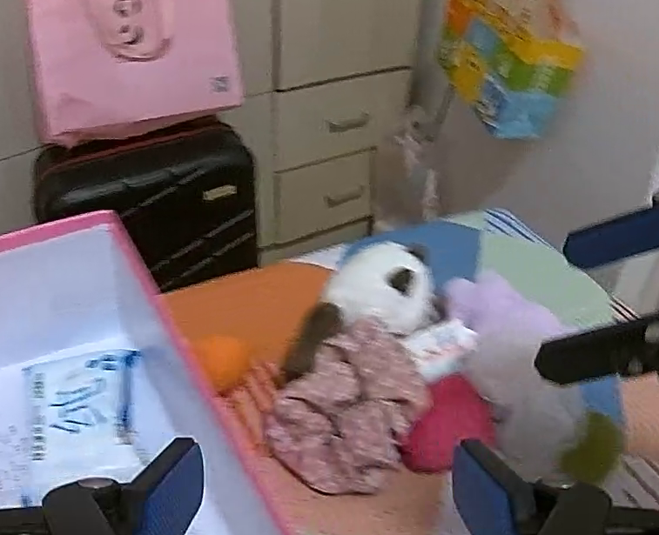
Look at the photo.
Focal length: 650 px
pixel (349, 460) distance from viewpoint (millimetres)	373
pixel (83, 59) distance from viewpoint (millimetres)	898
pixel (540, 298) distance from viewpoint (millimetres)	547
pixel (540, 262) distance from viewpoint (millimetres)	591
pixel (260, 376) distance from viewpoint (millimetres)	455
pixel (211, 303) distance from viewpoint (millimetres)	519
